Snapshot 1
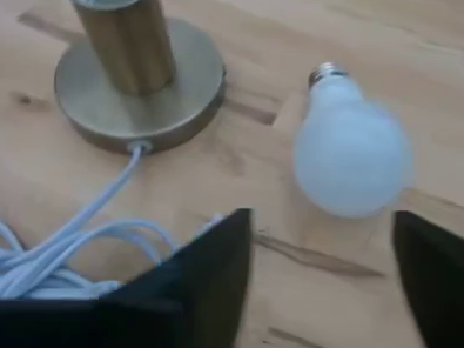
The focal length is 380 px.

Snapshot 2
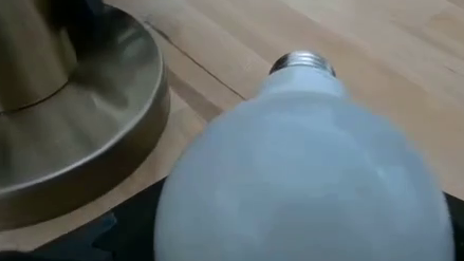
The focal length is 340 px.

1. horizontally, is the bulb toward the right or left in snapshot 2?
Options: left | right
right
